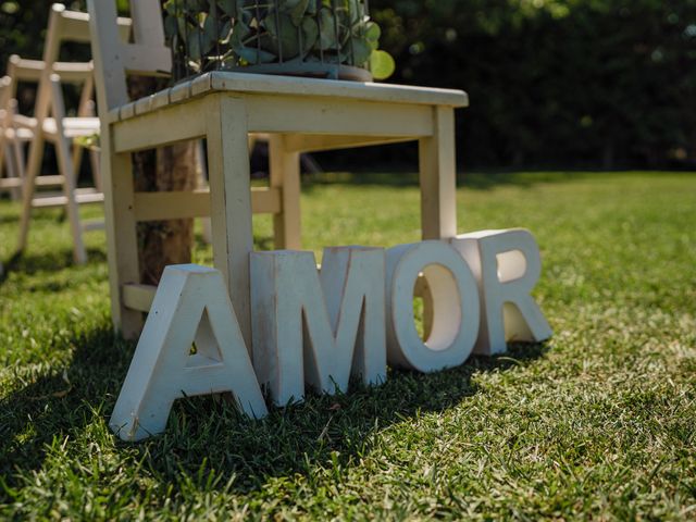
Could you tell me how far apart the decorative wooden letter at column 185, row 353 and the chair leg at column 66, row 174 really are? The chair leg at column 66, row 174 lies at a distance from the decorative wooden letter at column 185, row 353 of about 181 cm.
Checking: how far is the amor letters from my camera right now? The distance between the camera and the amor letters comes out to 184 cm.
How far does the bench leg at column 231, row 201 lie from the point of view of this shot? The bench leg at column 231, row 201 appears at a camera distance of 180 cm.
Estimate the camera's range to the decorative wooden letter at column 185, row 353. The z-distance from the camera to the decorative wooden letter at column 185, row 353 is 168 cm.
How far does the tree trunk lie from the point of view of this shot? The tree trunk has a depth from the camera of 253 cm.
Based on this photo, what's the distance between the bench leg at column 231, row 201 and the tree trunk at column 162, row 179? The distance from the bench leg at column 231, row 201 to the tree trunk at column 162, row 179 is 77 cm.
Check whether the chair leg at column 66, row 174 lies at a greater depth than pixel column 216, row 23. Yep.
